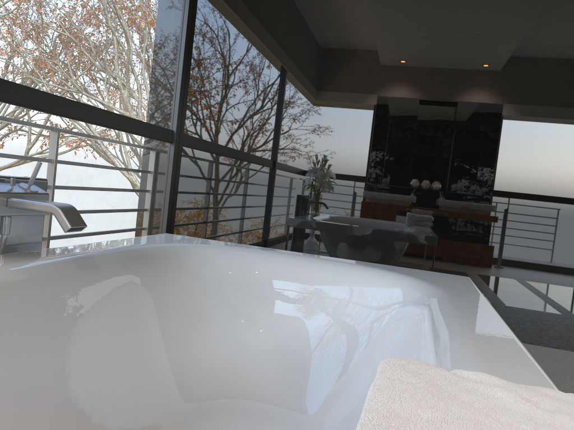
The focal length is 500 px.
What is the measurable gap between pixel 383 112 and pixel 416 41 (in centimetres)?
48

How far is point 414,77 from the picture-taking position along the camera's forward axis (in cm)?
313

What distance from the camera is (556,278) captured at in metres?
2.96

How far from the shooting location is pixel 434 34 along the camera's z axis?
10.2 ft

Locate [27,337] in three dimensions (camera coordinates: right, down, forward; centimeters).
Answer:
(-62, 30, 118)

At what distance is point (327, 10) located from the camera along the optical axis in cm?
326

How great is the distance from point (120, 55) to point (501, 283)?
17107 millimetres

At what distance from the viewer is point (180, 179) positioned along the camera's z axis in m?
3.53

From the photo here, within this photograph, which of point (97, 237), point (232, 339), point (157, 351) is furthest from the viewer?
point (97, 237)

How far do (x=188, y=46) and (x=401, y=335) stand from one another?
2682mm

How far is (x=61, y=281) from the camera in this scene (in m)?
1.33

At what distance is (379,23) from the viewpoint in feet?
10.4

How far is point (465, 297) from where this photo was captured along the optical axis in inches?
59.0

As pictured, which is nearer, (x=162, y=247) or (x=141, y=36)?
(x=162, y=247)

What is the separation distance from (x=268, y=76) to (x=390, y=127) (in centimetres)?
89

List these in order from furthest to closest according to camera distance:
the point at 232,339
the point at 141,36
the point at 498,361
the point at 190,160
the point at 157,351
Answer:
1. the point at 141,36
2. the point at 190,160
3. the point at 232,339
4. the point at 157,351
5. the point at 498,361

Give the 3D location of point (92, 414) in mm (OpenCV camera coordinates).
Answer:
(-502, 528, 1280)

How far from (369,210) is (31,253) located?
2.20 m

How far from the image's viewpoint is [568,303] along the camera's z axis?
116 inches

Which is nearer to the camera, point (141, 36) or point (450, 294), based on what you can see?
point (450, 294)

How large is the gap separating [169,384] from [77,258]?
511 millimetres

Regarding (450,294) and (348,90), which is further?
(348,90)

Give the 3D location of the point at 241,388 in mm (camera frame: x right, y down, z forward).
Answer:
(-161, 629, 1752)
